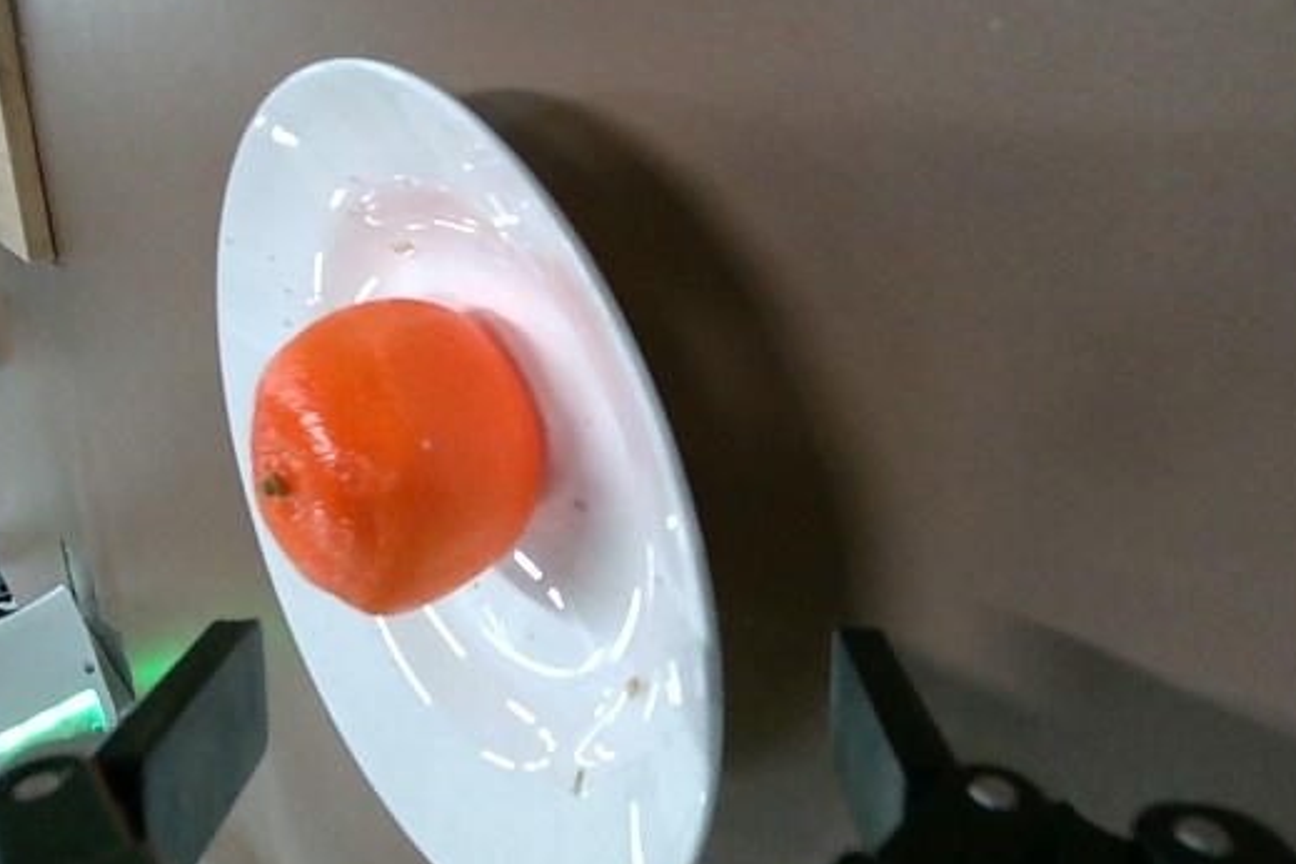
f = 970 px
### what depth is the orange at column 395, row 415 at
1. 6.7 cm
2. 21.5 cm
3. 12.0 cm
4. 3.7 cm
2

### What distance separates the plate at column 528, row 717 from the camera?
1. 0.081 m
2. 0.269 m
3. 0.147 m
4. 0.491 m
2

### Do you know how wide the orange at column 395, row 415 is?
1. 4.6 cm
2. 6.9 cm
2

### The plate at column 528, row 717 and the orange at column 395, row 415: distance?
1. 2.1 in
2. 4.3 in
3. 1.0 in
2

